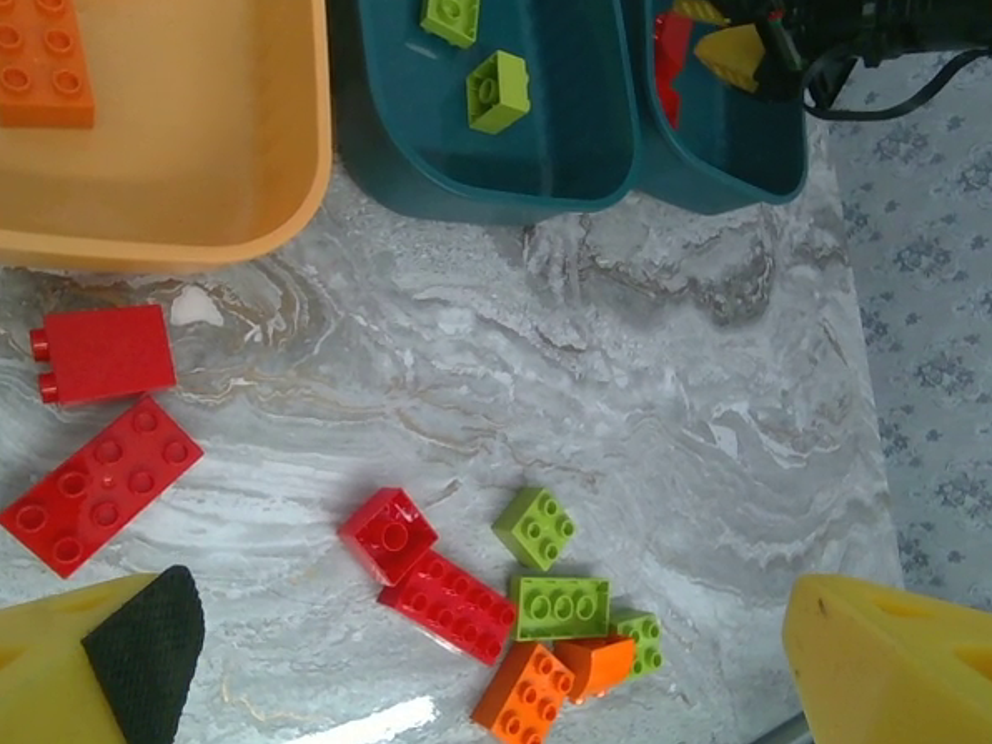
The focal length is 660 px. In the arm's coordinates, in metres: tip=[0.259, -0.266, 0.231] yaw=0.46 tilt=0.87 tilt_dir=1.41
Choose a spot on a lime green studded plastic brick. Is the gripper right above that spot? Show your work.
Lime green studded plastic brick: at (533, 526)
Spot straight below the gripper: (186, 547)
Error right in the picture ~ 0.164 m
Error up in the picture ~ 0.007 m
Picture right, in the arm's axes = (cos(yaw), sin(yaw)) = (cos(0.46), sin(0.46)) = (0.896, 0.444)
Picture up, in the arm's axes = (-sin(yaw), cos(yaw)) = (-0.444, 0.896)
Move = error right * picture right + error up * picture up = 0.164 * (0.896, 0.444) + 0.007 * (-0.444, 0.896) = (0.144, 0.079) m
Goal = tip + move = (0.259, -0.266) + (0.144, 0.079) = (0.403, -0.187) m
Distance to move = sqrt(0.144**2 + 0.079**2) = 0.164 m
Lined up (within 0.02 m)? 0.164 >= 0.02, so no
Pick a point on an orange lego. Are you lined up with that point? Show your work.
Orange lego: at (27, 22)
Spot straight below the gripper: (186, 547)
Error right in the picture ~ -0.080 m
Error up in the picture ~ 0.192 m
Picture right, in the arm's axes = (cos(yaw), sin(yaw)) = (cos(0.46), sin(0.46)) = (0.896, 0.444)
Picture up, in the arm's axes = (-sin(yaw), cos(yaw)) = (-0.444, 0.896)
Move = error right * picture right + error up * picture up = -0.080 * (0.896, 0.444) + 0.192 * (-0.444, 0.896) = (-0.157, 0.137) m
Goal = tip + move = (0.259, -0.266) + (-0.157, 0.137) = (0.102, -0.129) m
Distance to move = sqrt((-0.157)**2 + 0.137**2) = 0.208 m
Lined up (within 0.02 m)? 0.208 >= 0.02, so no
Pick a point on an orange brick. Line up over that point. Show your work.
Orange brick: at (600, 663)
Spot straight below the gripper: (186, 547)
Error right in the picture ~ 0.202 m
Error up in the picture ~ -0.062 m
Picture right, in the arm's axes = (cos(yaw), sin(yaw)) = (cos(0.46), sin(0.46)) = (0.896, 0.444)
Picture up, in the arm's axes = (-sin(yaw), cos(yaw)) = (-0.444, 0.896)
Move = error right * picture right + error up * picture up = 0.202 * (0.896, 0.444) + (-0.062) * (-0.444, 0.896) = (0.209, 0.034) m
Goal = tip + move = (0.259, -0.266) + (0.209, 0.034) = (0.468, -0.232) m
Distance to move = sqrt(0.209**2 + 0.034**2) = 0.212 m
Lined up already (within 0.02 m)? 0.212 >= 0.02, so no
